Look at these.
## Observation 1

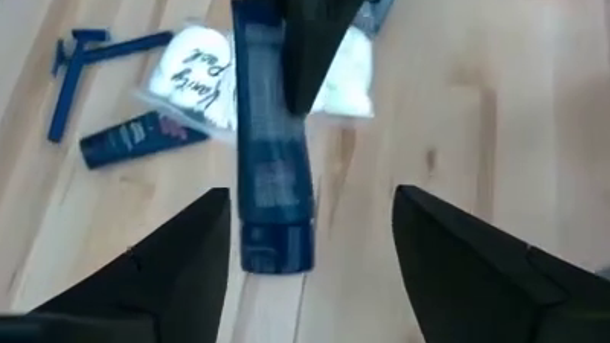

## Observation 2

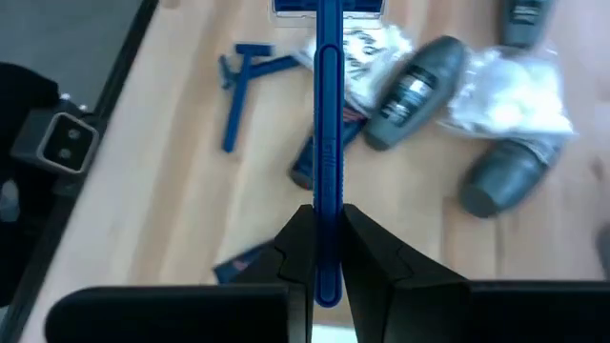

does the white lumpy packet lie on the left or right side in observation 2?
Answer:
right
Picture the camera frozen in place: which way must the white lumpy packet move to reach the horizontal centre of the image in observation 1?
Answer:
right
